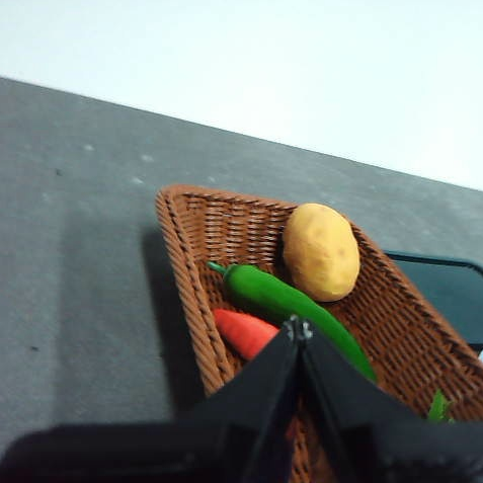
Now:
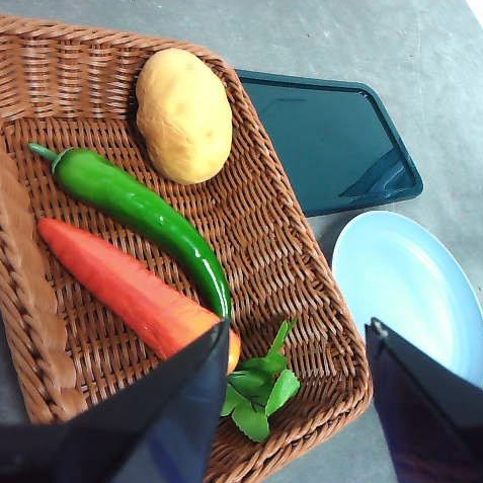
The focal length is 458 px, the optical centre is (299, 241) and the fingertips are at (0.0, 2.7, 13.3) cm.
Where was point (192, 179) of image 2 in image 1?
[330, 290]
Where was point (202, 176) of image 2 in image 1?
[338, 287]
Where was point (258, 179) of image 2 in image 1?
[388, 292]
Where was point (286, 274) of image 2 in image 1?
[430, 368]
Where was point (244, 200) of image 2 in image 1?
[377, 313]
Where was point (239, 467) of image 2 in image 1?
out of view
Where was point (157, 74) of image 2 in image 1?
[299, 216]
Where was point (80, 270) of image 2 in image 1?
[242, 342]
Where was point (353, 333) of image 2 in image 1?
out of view
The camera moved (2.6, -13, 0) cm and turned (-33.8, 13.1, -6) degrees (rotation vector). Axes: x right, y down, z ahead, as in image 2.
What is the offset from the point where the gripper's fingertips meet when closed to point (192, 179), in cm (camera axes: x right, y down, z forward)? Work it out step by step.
In image 1: (330, 290)
Lens distortion: small
Without the rotation = (330, 290) rotated by (33.8, -13.1, 6) degrees = (229, -4)
Parallax in y = -4 - 179 = -183 px
Pixels from centre = -4 - 241 = -245 px
Depth = (focal length * move down - pixels from centre * move ahead) / parallax = (458 * (-13) - (-245) * 0) / (-183) = (-5954 - 0) / (-183) = -5954 / (-183) = 32.5 cm
Right of the camera = (x - centre x) * depth / focal length = (192 - 299) * 32.5 / 458 = -7.6 cm
Down from the camera = (y - centre y) * depth / focal length = (179 - 241) * 32.5 / 458 = -4.4 cm
From the fingertips = (right, down, depth) - fingertips = (-7.6, -4.4, 32.5) - (0.0, 2.7, 13.3) = (-7.6, -7.1, 19.2) cm
Would the fingertips close on that exact spot? no
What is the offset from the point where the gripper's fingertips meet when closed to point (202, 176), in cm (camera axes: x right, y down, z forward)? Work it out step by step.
In image 1: (338, 287)
Lens distortion: small
Without the rotation = (338, 287) rotated by (33.8, -13.1, 6) degrees = (238, -6)
Parallax in y = -6 - 176 = -182 px
Pixels from centre = -6 - 241 = -247 px
Depth = (focal length * move down - pixels from centre * move ahead) / parallax = (458 * (-13) - (-247) * 0) / (-182) = (-5954 - 0) / (-182) = -5954 / (-182) = 32.7 cm
Right of the camera = (x - centre x) * depth / focal length = (202 - 299) * 32.7 / 458 = -6.9 cm
Down from the camera = (y - centre y) * depth / focal length = (176 - 241) * 32.7 / 458 = -4.6 cm
From the fingertips = (right, down, depth) - fingertips = (-6.9, -4.6, 32.7) - (0.0, 2.7, 13.3) = (-6.9, -7.3, 19.4) cm
Would the fingertips close on that exact spot? no
